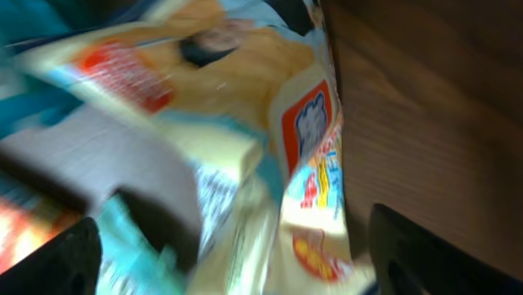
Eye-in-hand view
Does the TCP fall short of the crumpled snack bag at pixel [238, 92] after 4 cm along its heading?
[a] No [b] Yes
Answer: a
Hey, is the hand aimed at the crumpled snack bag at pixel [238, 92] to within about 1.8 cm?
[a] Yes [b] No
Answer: b
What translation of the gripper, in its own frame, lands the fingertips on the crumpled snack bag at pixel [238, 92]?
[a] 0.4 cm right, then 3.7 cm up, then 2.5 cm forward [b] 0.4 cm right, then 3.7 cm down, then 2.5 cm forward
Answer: a
